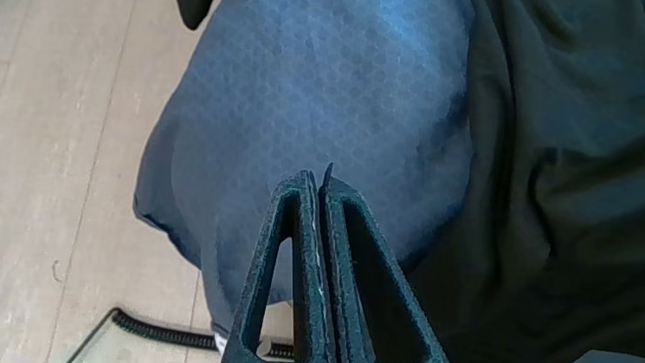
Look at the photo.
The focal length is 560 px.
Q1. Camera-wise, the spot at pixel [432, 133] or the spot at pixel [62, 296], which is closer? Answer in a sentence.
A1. I'd say the spot at pixel [432, 133].

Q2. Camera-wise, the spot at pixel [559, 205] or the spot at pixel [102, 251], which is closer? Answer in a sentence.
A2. I'd say the spot at pixel [559, 205].

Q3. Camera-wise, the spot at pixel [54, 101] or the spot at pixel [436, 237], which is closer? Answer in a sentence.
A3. I'd say the spot at pixel [436, 237].

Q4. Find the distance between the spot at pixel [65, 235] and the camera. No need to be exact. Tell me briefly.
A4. 93 centimetres, roughly.

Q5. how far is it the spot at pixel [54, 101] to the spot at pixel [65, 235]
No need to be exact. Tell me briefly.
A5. Around 29 centimetres.

